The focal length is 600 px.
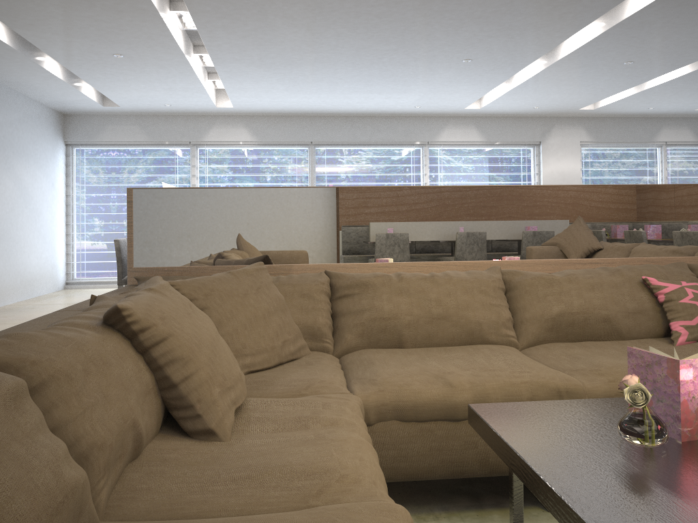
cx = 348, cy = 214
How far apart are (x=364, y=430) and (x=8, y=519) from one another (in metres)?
0.89

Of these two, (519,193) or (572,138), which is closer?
(519,193)

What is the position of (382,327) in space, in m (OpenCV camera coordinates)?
(0.12, 0.41, 2.15)

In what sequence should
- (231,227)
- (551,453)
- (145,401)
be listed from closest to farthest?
1. (551,453)
2. (145,401)
3. (231,227)

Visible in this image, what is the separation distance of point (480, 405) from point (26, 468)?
101cm

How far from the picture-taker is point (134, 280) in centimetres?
242

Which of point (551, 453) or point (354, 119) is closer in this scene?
point (551, 453)

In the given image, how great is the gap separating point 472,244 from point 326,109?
622 centimetres

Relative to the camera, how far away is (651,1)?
4.54m

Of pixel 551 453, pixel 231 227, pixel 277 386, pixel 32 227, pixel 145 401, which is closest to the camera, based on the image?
pixel 551 453

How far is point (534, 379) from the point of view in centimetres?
173

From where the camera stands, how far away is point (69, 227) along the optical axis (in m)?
8.70

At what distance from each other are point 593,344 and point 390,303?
0.75 m

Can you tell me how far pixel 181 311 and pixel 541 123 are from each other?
8.73 meters

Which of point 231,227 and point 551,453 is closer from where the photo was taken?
point 551,453

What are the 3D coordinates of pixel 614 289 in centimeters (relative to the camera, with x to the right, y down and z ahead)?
(100, 29, 227)

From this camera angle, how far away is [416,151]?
9305 millimetres

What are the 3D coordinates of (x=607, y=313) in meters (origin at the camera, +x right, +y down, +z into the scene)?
(0.95, 0.37, 2.22)

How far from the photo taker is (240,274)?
203 cm

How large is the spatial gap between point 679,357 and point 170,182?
7930mm

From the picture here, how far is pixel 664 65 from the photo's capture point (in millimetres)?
6363

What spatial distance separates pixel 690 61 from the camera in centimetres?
624

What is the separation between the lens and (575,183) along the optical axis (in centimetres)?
937
